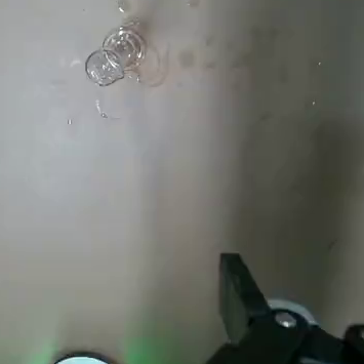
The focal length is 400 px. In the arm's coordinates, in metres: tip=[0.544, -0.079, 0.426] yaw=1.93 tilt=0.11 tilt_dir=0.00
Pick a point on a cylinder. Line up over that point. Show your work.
Cylinder: pixel (116, 56)
Where the gripper would land: (137, 95)
Error right in the picture: about -0.030 m
Error up in the picture: about 0.056 m
Picture right, in the arm's axes = (cos(yaw), sin(yaw)) = (cos(1.93), sin(1.93)) = (-0.352, 0.936)
Picture up, in the arm's axes = (-sin(yaw), cos(yaw)) = (-0.936, -0.352)
Move = error right * picture right + error up * picture up = -0.030 * (-0.352, 0.936) + 0.056 * (-0.936, -0.352) = (-0.042, -0.048) m
Goal = tip + move = (0.544, -0.079) + (-0.042, -0.048) = (0.502, -0.127) m
Length of the move = sqrt((-0.042)^2 + (-0.048)^2) = 0.064 m
Lined up before moving (within 0.02 m)? 0.064 >= 0.02, so no
